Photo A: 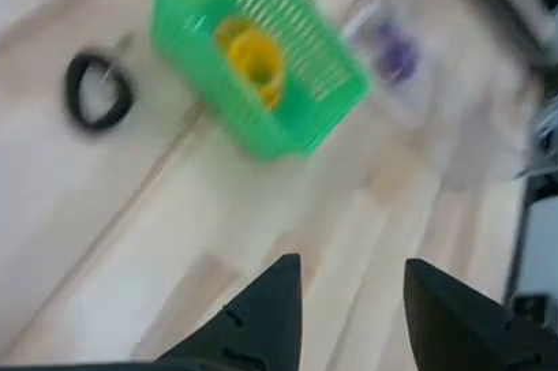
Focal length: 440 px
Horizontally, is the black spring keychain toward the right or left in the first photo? Left
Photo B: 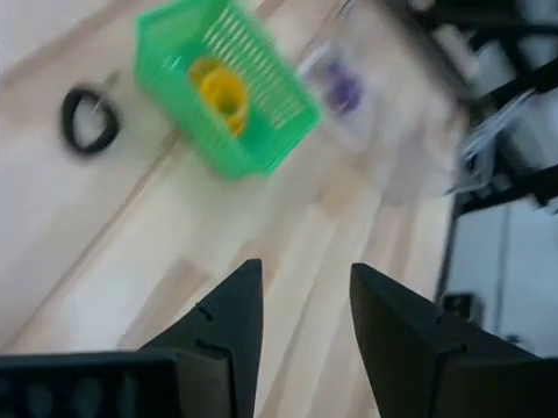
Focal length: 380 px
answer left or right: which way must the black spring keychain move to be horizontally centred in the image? Right
